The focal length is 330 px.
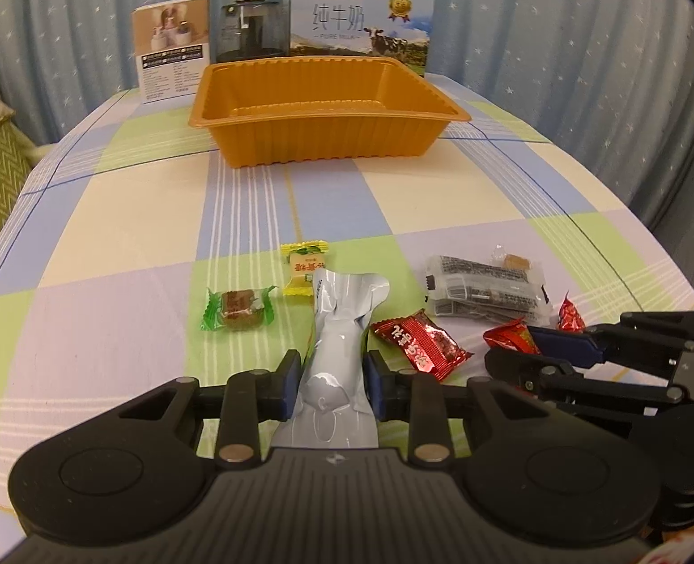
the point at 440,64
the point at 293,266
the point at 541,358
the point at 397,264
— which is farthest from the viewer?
the point at 440,64

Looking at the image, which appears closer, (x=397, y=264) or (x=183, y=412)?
(x=183, y=412)

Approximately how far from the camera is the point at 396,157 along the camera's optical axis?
13.41 inches

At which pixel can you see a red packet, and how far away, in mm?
(417,346), 173 mm

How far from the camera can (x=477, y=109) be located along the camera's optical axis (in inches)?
19.87

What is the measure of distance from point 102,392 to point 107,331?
4.4 centimetres

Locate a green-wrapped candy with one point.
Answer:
(236, 303)

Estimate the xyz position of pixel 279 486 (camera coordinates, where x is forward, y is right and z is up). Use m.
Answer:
(0.051, -0.012, -0.037)

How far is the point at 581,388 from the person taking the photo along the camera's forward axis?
10.4 cm

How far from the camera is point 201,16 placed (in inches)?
15.06

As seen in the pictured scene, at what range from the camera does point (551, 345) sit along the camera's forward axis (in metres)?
0.161

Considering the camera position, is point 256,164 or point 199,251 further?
point 256,164

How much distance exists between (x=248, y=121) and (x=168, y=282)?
0.143 meters

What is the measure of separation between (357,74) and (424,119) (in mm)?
189

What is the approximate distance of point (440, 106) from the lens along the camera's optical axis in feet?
1.074

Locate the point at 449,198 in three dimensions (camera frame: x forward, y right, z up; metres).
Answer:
(0.298, 0.096, 0.077)

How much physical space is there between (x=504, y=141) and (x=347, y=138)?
27.1 cm

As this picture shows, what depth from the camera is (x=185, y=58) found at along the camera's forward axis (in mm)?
427

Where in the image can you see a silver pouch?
[338,332]

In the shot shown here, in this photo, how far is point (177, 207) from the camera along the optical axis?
0.258m

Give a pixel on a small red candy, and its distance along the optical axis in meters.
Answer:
[572, 315], 0.187 meters

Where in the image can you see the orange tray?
(329, 119)

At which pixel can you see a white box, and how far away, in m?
(173, 51), 0.408 m
